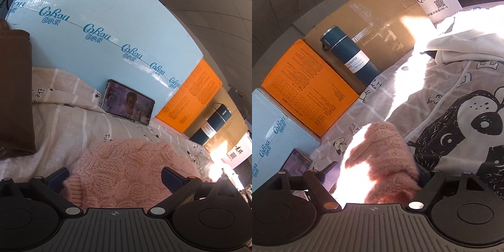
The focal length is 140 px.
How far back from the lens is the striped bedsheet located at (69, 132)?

Approximately 0.17 m

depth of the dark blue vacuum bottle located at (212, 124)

Approximately 0.49 m

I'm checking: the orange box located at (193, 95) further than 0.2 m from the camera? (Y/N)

Y

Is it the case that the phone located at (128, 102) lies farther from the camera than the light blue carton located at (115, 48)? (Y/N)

Y

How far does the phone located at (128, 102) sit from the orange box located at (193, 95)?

Approximately 0.29 m

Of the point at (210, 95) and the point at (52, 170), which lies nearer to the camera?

The point at (52, 170)

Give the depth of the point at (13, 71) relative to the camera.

Approximately 0.11 m

